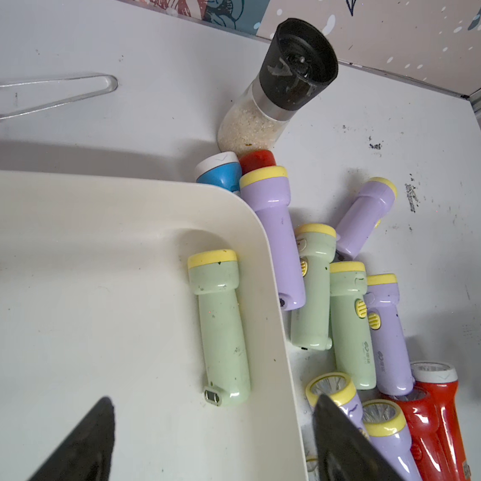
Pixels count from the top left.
How big is the sideways gap from the hand to the red flashlight at (435,375), and which way (millimeters)? No need to be exact.
=> right by 243
By how much should the gripper move forward to bring its tips level with the red flashlight at (435,375) (millimeters)? No need to be exact.
=> 153
